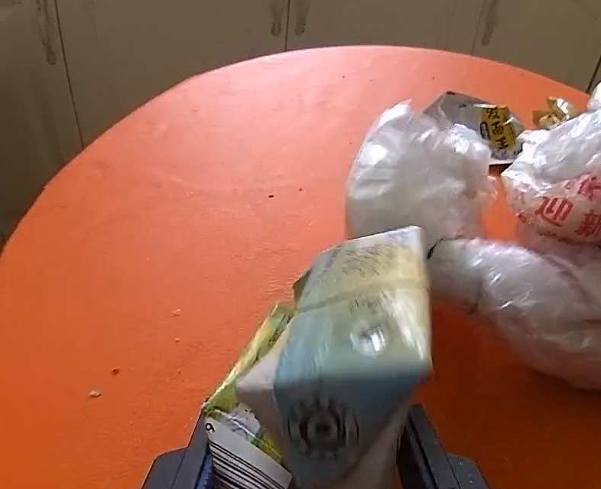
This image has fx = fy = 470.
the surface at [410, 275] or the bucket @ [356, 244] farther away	not in this picture
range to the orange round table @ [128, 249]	19.7 centimetres
